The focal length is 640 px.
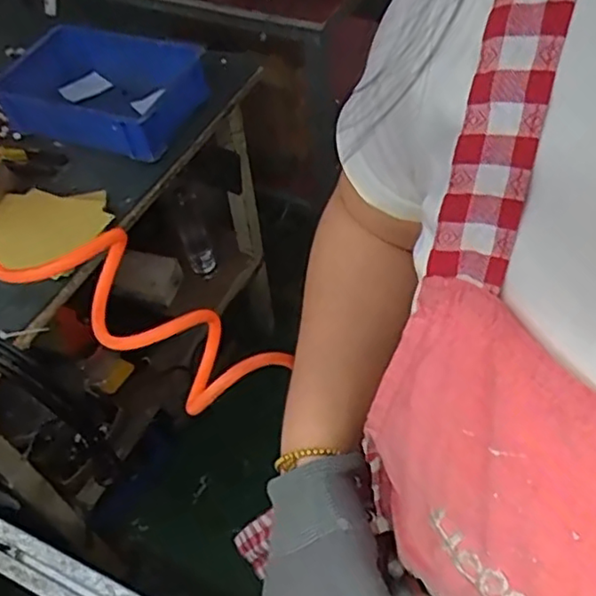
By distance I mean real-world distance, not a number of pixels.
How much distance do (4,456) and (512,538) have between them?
32.92 inches

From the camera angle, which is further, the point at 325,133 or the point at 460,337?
the point at 325,133

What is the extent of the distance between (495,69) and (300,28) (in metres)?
0.96

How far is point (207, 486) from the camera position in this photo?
144.0 cm

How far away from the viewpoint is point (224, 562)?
1355 mm

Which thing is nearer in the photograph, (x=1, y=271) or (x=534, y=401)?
(x=534, y=401)

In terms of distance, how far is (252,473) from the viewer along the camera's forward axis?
4.834 ft

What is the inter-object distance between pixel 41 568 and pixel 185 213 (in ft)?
2.63

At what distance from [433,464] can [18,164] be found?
0.88m

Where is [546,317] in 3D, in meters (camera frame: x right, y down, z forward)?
(0.086, 0.007, 0.218)

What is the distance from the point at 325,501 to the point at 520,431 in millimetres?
133

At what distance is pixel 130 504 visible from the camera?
137.9 centimetres

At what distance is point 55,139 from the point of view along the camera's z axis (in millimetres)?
976

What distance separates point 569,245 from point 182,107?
0.92 meters

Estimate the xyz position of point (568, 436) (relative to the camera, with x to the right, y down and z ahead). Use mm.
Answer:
(91, 47, 214)

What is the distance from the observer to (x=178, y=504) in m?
1.41

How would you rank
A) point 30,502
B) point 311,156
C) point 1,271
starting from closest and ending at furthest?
point 1,271 < point 30,502 < point 311,156

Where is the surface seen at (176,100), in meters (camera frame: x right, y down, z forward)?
(-0.188, -0.306, 0.996)

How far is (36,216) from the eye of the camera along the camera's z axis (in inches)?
35.00

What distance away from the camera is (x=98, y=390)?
1.16 meters

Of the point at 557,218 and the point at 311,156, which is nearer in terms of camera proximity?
the point at 557,218

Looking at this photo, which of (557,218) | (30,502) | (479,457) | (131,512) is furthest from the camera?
(131,512)

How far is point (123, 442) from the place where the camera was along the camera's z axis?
1167 millimetres
